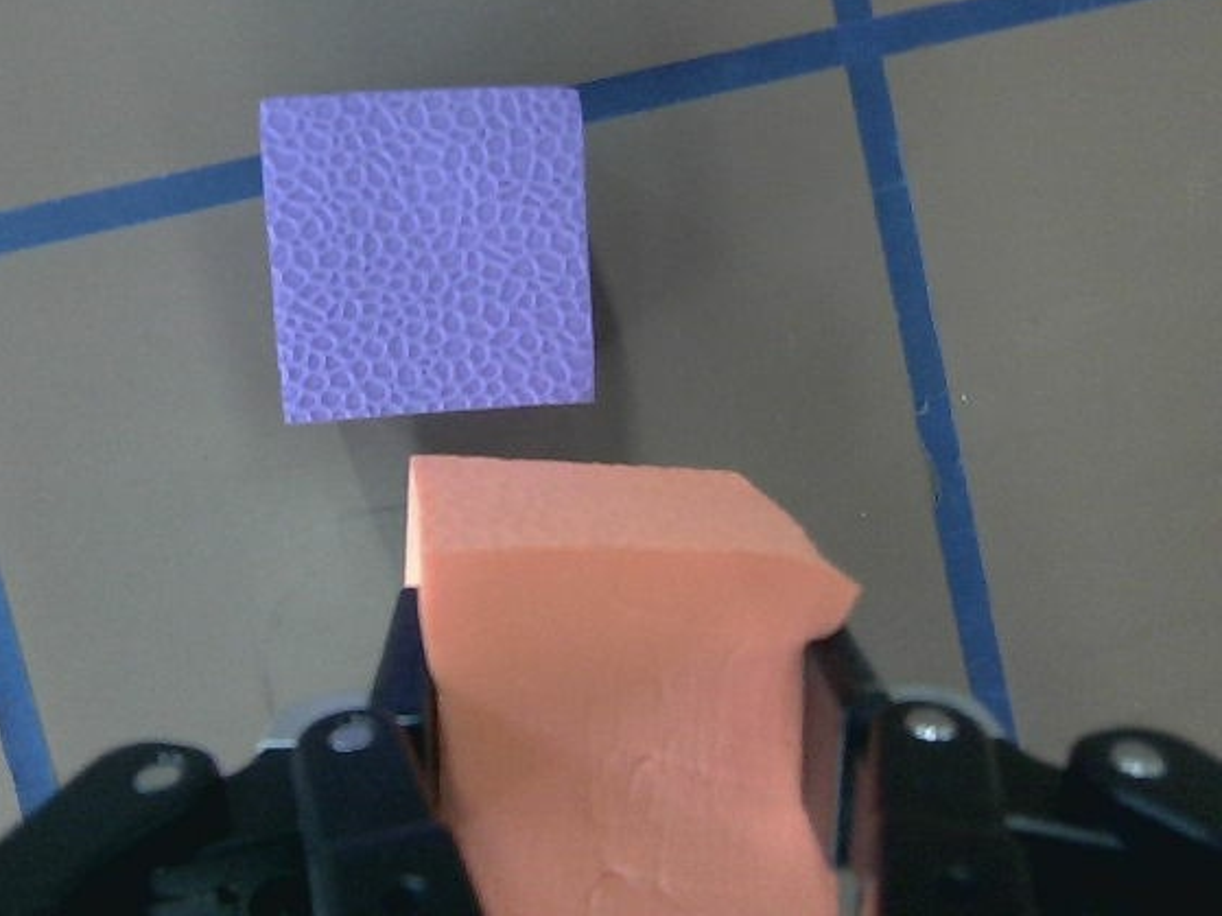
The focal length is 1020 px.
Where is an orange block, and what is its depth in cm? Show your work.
Pixel: (621, 615)
Opposite edges: (436, 686), (801, 686)
Apparent span = 801 - 436 = 365 px
Physical span ≈ 4.6 cm
Distance = focal length × physical span / apparent span = 1020 × 4.6 / 365 = 12.9 cm
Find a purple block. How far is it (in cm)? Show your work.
Pixel: (423, 210)
Opposite edges: (419, 92), (437, 413)
Apparent span = √((437 - 419)² + (413 - 92)²) = 322 px
Physical span ≈ 6.0 cm
Distance = focal length × physical span / apparent span = 1020 × 6.0 / 322 = 19.0 cm
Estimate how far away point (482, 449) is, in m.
0.254
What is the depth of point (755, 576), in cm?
12.7
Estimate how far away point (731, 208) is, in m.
0.257
